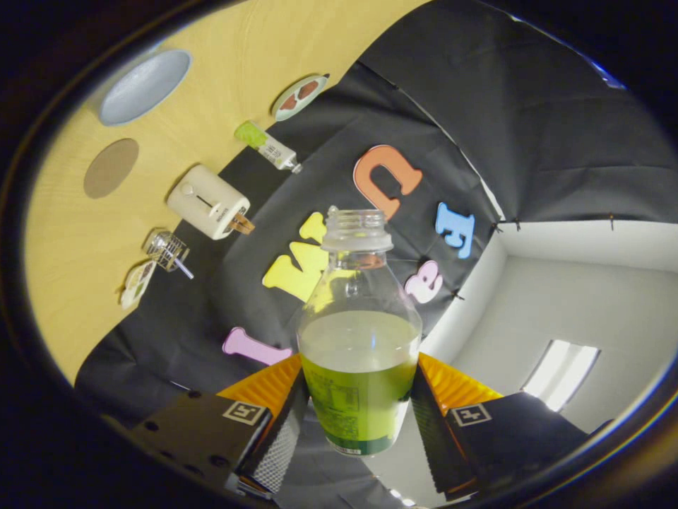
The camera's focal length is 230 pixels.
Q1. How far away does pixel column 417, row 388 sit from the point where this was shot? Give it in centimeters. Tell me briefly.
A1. It's about 10.0 cm away.

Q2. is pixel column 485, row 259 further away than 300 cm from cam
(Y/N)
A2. N

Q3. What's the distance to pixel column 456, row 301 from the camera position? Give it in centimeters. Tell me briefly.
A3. Roughly 137.4 cm from the viewpoint.

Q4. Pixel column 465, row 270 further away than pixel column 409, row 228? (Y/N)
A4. Y

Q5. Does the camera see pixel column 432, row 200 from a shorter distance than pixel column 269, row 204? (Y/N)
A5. N

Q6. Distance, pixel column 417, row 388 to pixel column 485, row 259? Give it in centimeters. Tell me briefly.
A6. Best guess: 165.7 cm.

